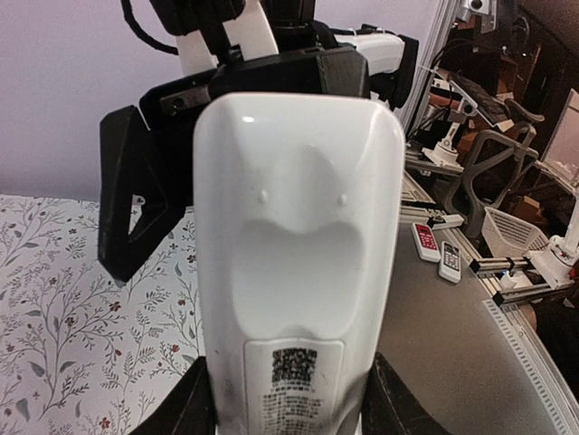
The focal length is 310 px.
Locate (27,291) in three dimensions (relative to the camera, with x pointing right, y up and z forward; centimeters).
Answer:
(-41.4, -12.5, 36.1)

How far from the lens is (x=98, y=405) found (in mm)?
274

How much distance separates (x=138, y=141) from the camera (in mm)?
126

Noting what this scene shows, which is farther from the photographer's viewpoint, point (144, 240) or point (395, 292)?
point (395, 292)

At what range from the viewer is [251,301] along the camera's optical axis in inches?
2.62

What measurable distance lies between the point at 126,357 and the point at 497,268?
0.832 m

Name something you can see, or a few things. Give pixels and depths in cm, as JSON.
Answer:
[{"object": "moulded hollow", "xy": [298, 263], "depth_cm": 6.7}, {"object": "labelled panel", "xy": [294, 381], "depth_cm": 7.1}]

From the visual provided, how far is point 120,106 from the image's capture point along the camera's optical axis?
20.99 inches

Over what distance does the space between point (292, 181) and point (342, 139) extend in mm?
14

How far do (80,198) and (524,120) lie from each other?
196.7 centimetres

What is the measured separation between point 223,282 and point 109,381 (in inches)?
14.69

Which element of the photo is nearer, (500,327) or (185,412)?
(185,412)

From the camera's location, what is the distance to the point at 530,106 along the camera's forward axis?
2.990m

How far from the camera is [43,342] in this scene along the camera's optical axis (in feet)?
1.019

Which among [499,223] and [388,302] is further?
[499,223]

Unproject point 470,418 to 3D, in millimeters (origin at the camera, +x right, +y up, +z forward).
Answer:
(282, -315, 342)

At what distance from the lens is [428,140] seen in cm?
126.6

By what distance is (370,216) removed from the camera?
0.216ft
